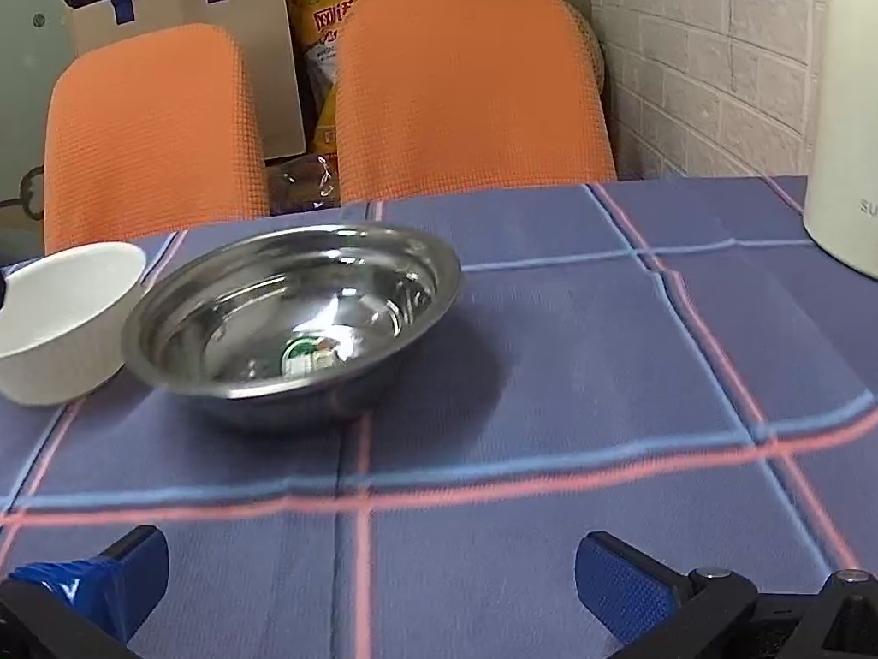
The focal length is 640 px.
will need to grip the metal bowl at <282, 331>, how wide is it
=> Approx. 13.0 centimeters
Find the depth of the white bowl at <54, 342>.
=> Approx. 26.0 centimeters
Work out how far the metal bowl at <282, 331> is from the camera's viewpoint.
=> Approx. 29.9 centimeters
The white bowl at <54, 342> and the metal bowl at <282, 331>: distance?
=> Approx. 10.7 centimeters
